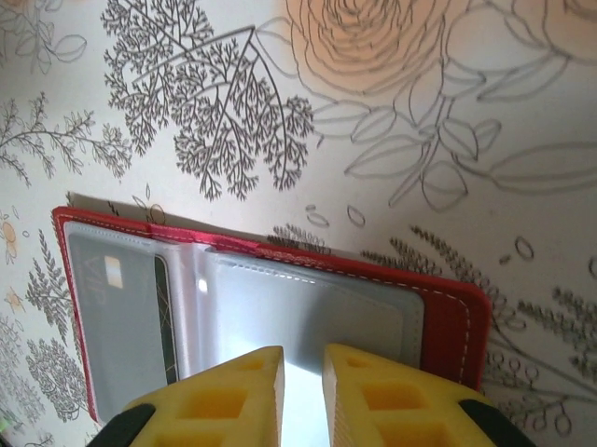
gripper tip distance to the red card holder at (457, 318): 39 mm.
